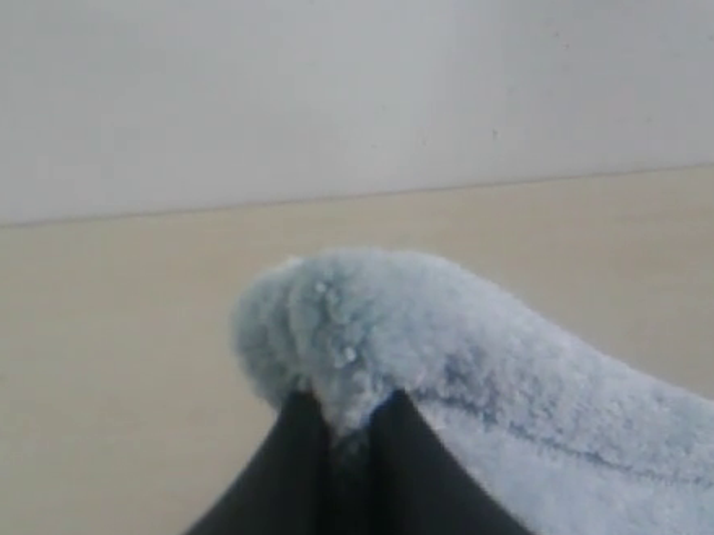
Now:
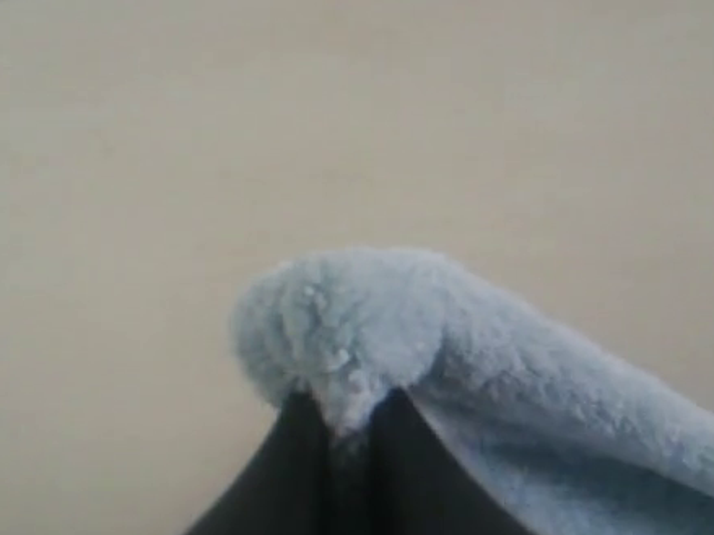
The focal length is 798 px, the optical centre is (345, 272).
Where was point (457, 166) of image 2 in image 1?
hidden
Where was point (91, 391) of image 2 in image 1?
out of view
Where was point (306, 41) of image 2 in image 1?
[190, 275]
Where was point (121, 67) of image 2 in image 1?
[14, 290]
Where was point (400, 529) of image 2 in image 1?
on the gripper
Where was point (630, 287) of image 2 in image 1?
hidden
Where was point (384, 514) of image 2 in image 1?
on the gripper
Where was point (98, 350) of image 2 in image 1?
out of view
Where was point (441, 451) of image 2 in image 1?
on the gripper
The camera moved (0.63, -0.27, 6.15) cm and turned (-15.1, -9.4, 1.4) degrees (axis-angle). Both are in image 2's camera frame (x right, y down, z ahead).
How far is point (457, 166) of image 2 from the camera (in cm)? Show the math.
Same point in image 1: hidden, so can't triangulate
Estimated depth ~ 42.9 cm
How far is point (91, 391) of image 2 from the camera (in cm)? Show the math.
Same point in image 1: out of view, so can't triangulate
Estimated depth ~ 39.7 cm
